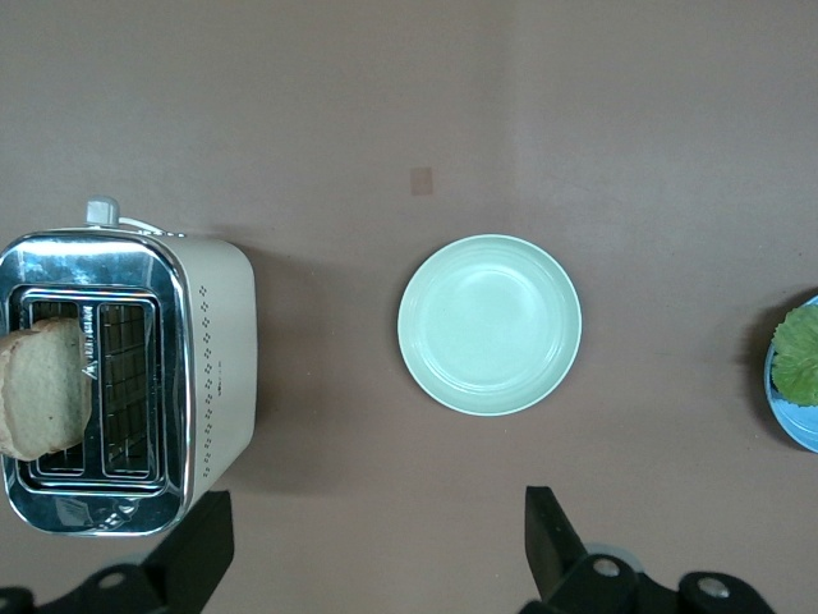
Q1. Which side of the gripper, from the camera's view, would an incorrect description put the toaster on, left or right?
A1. right

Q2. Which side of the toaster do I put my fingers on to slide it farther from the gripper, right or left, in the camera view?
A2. right

